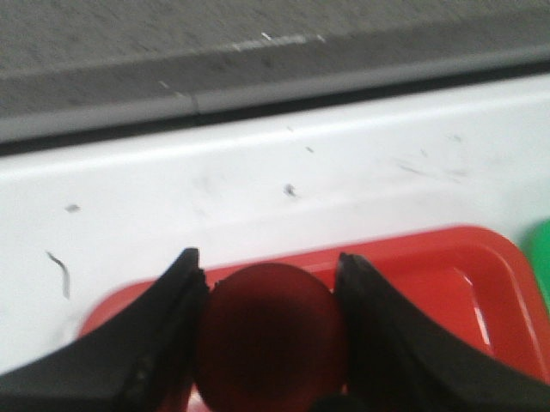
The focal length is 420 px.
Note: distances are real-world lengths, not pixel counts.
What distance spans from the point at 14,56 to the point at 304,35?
0.496 ft

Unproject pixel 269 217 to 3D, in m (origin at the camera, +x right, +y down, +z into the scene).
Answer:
(-0.004, 0.021, 0.288)

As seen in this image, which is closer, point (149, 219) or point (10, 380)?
point (10, 380)

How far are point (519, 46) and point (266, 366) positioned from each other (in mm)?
262

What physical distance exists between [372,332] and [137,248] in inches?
8.60

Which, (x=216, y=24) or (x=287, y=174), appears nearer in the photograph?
(x=216, y=24)

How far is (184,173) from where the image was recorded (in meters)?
0.298

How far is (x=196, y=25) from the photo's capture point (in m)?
0.230

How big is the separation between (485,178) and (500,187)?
12 mm

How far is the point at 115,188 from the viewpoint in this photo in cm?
29.3

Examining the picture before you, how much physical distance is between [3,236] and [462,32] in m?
0.312

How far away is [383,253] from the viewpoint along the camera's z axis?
0.249 m

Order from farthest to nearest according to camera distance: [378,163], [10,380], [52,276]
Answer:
[378,163]
[52,276]
[10,380]

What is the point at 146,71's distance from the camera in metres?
0.230

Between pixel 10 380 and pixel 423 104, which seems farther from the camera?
pixel 423 104

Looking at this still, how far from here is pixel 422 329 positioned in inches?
3.17

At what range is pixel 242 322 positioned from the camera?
9.8 centimetres

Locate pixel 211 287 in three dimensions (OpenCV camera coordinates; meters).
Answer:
(-0.035, 0.056, 0.234)

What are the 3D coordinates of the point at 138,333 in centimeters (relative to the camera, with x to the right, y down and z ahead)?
(-2.5, 2.7, 7.7)

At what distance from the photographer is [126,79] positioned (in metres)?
0.234

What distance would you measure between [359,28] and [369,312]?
7.19 inches

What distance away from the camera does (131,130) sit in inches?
12.11

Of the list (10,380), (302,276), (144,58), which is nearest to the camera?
(10,380)
